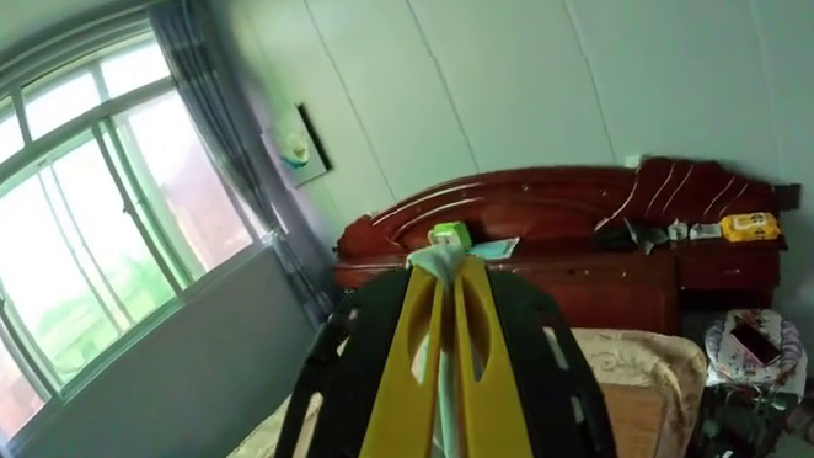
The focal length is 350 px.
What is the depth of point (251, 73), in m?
2.21
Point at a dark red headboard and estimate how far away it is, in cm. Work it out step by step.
Location: (533, 206)
Edge pixels: (551, 167), (557, 242)
Span in the image = √((557 − 551)² + (242 − 167)²) = 75 px
True span ≈ 30.7 cm
Depth = focal length × true span / span in the image = 350 × 30.7 / 75 = 143.3 cm
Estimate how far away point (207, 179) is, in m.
2.37
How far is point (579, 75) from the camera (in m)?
1.11
